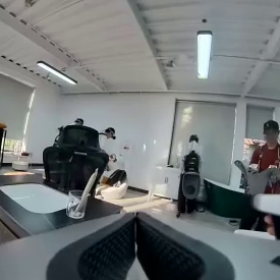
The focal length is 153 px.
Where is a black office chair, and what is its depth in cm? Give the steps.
Pixel: (76, 160)
Edges: (43, 170), (99, 146)
Span in the image = sqrt((99 - 43)**2 + (170 - 146)**2) = 61 px
Real span ~ 46.4 cm
Depth = focal length * real span / span in the image = 153 * 46.4 / 61 = 116.4 cm
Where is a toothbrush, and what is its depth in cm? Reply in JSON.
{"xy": [90, 181], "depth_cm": 59.0}
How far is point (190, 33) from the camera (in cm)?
198.1
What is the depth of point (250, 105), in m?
3.348
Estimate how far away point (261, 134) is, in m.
3.197
